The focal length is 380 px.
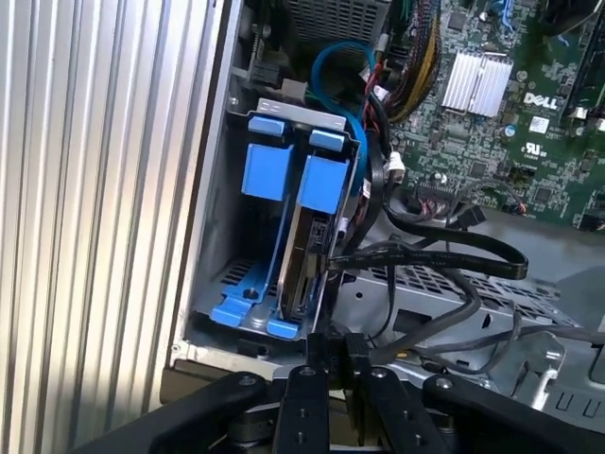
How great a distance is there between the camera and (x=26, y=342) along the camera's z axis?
0.400 m

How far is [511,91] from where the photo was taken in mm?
294

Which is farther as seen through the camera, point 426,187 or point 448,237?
point 426,187

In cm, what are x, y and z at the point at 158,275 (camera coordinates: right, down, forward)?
(-14.5, 4.5, 37.4)

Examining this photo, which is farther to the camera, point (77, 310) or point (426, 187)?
point (77, 310)

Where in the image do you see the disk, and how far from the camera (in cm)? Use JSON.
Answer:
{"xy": [304, 248], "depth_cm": 20.2}

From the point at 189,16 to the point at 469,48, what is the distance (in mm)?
237

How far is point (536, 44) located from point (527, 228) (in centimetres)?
14.8

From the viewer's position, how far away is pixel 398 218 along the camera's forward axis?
0.314 m

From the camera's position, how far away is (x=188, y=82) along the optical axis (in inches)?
13.21

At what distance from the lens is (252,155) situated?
0.188 m

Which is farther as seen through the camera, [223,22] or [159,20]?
[159,20]

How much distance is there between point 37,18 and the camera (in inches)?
13.14

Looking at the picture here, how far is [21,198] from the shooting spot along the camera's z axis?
1.213 ft

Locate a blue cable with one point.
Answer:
(331,58)

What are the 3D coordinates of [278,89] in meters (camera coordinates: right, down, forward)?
(-0.014, -0.081, 0.215)

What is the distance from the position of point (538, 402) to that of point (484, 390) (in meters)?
0.122

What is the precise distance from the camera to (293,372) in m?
0.116

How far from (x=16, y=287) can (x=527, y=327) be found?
0.469 m
